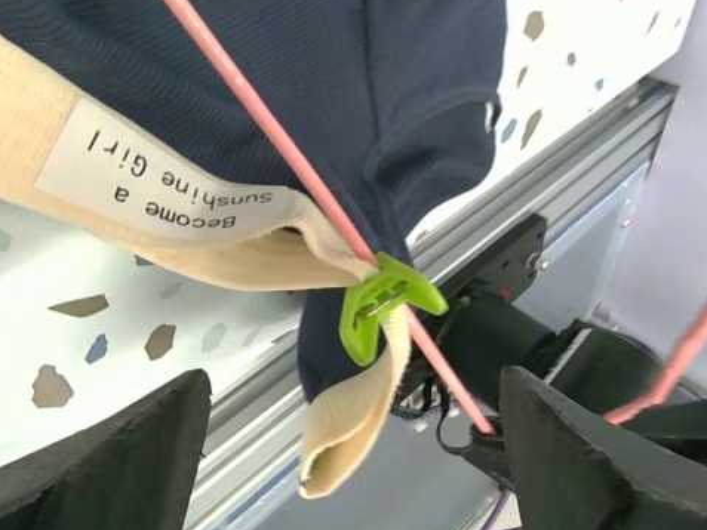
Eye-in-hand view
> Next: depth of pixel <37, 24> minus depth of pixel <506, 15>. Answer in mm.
-124
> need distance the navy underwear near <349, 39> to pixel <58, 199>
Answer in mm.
111
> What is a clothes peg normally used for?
Holding laundry on a line.
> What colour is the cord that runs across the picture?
The cord is pink.
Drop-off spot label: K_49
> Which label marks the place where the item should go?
The item should go to the spot labelled K_49.
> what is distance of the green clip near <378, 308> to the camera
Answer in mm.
153
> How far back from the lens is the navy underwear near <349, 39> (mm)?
208
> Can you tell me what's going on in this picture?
A piece of dark navy fabric with a cream band hangs from a pink cord by a clip, above a speckled white surface with a metal rail and black robot parts nearby.
